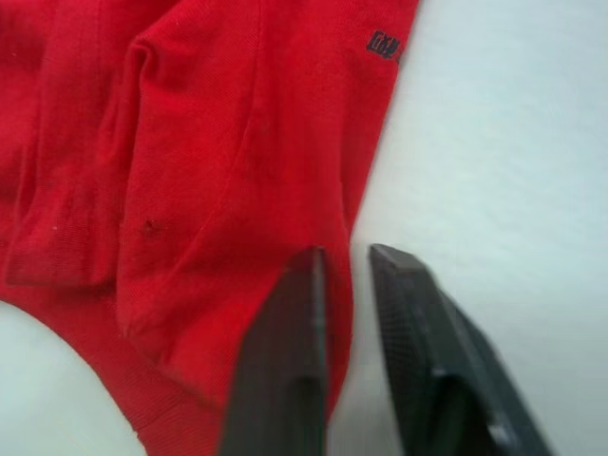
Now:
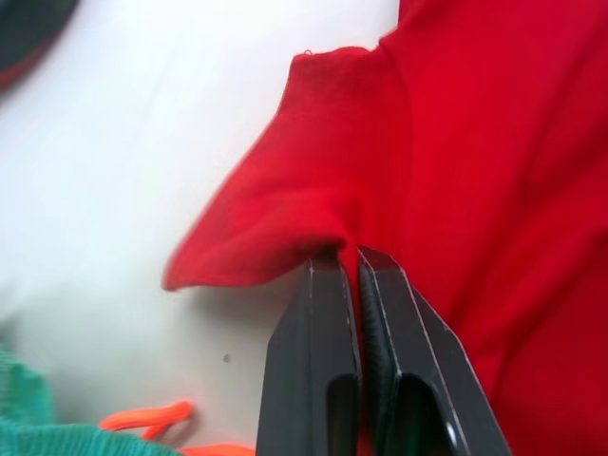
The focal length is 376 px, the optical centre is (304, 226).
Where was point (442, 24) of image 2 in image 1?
out of view
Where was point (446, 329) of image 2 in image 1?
on the gripper
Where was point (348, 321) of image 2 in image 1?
on the gripper
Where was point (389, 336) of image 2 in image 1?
on the gripper
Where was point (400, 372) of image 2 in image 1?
on the gripper
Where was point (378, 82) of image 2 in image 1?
out of view
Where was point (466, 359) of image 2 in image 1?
on the gripper
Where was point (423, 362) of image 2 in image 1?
on the gripper
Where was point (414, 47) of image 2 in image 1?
out of view
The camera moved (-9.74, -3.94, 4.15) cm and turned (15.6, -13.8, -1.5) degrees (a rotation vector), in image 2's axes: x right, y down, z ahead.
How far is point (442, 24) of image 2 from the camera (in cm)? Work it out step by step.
Match in image 1: out of view, so can't triangulate
Depth ≈ 12.2 cm
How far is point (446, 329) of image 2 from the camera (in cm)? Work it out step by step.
Match in image 1: it moves with the camera, so can't triangulate
Depth ≈ 6.4 cm
